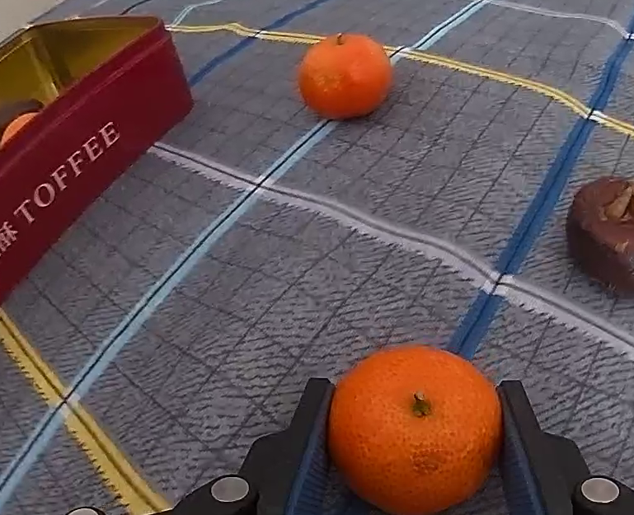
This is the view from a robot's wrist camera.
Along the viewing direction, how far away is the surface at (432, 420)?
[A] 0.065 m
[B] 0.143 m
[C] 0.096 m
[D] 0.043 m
[C]
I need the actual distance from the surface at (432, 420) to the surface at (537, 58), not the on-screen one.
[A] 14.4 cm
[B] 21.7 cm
[B]
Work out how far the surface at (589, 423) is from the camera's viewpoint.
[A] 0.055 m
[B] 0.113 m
[B]
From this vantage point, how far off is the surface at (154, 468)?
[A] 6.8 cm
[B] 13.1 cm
[B]
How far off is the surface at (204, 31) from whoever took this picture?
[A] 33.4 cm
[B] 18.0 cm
[A]
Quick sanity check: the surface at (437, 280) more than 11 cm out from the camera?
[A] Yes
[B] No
[A]
